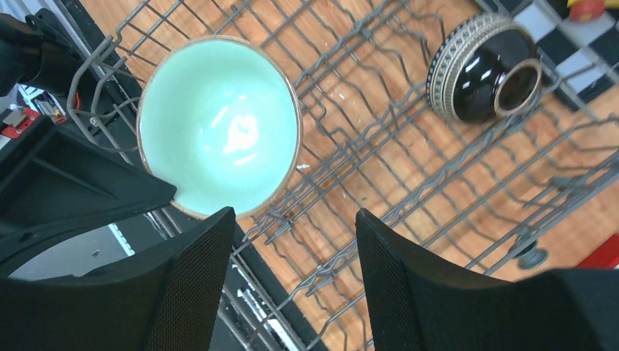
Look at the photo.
By my estimate, the dark-patterned bowl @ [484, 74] is 28.1 cm from the camera.
The sideways correction needed to align the end effector with the dark-patterned bowl is 16.5 cm right.
